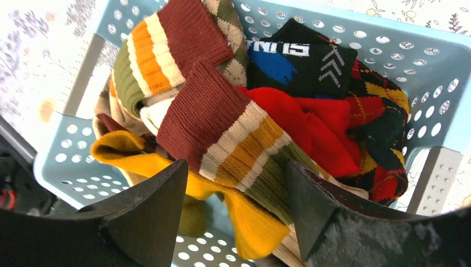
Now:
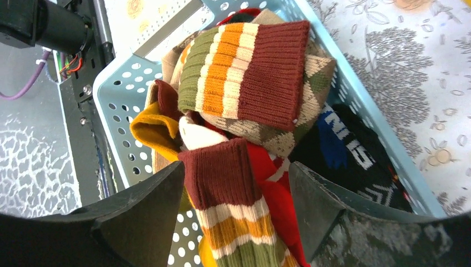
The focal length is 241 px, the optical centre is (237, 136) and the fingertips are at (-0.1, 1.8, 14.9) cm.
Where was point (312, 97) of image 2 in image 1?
[229, 25]
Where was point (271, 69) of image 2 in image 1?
[186, 29]
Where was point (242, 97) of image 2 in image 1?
[178, 59]
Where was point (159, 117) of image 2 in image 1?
[117, 132]
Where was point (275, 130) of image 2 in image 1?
[220, 65]
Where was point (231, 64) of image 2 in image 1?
[152, 46]
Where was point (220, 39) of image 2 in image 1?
[133, 41]
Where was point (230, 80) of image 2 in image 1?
[159, 54]
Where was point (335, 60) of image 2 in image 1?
out of view
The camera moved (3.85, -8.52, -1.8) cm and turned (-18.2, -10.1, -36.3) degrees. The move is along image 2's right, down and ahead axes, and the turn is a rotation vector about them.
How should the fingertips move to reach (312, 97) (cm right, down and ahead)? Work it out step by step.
Same point in image 1: (229, 25)
Lens distortion: small
Without the rotation = (229, 25) rotated by (18.2, 10.1, 36.3) degrees = (387, -51)
Parallax in y = -51 - 97 = -148 px
Pixels from centre = -51 - 136 = -187 px
Depth = (focal length × move down - pixels from centre × move ahead) / parallax = (241 × (-8.52) - (-187) × (-1.8)) / (-148) = (-2053.32 - 336.6) / (-148) = -2389.92 / (-148) = 16.1 cm
Right of the camera = (x - centre x) × depth / focal length = (312 - 237) × 16.1 / 241 = 5.0 cm
Down from the camera = (y - centre y) × depth / focal length = (97 - 136) × 16.1 / 241 = -2.6 cm
Offset = (right, down, depth) - fingertips = (5.0, -2.6, 16.1) - (-0.1, 1.8, 14.9) = (5.1, -4.4, 1.2) cm
Between the fingers? no
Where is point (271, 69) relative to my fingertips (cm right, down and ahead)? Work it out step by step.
Same point in image 1: (186, 29)
Lens distortion: small
Without the rotation = (186, 29) rotated by (18.2, 10.1, 36.3) degrees = (338, -76)
Parallax in y = -76 - 69 = -145 px
Pixels from centre = -76 - 136 = -212 px
Depth = (focal length × move down - pixels from centre × move ahead) / parallax = (241 × (-8.52) - (-212) × (-1.8)) / (-145) = (-2053.32 - 381.6) / (-145) = -2434.92 / (-145) = 16.8 cm
Right of the camera = (x - centre x) × depth / focal length = (271 - 237) × 16.8 / 241 = 2.4 cm
Down from the camera = (y - centre y) × depth / focal length = (69 - 136) × 16.8 / 241 = -4.7 cm
Offset = (right, down, depth) - fingertips = (2.4, -4.7, 16.8) - (-0.1, 1.8, 14.9) = (2.5, -6.5, 1.9) cm
Between the fingers? no
